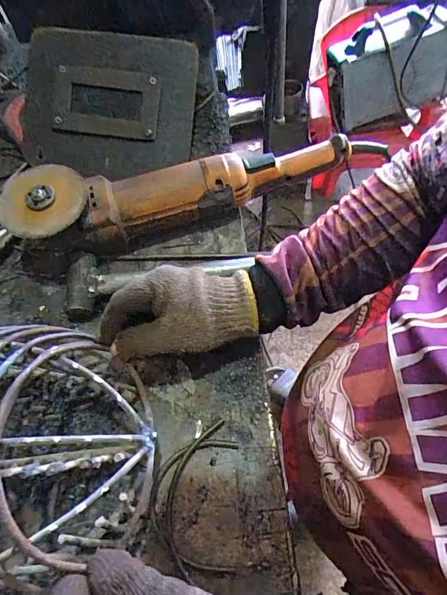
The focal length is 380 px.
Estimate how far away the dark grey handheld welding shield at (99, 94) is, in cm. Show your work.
Edges: (24, 106), (194, 106)
True size ~ 22.0 cm
Size in pixels = 194 - 24 = 170 px
Distance = focal length * true size / size in pixels = 380 * 22.0 / 170 = 49.2 cm
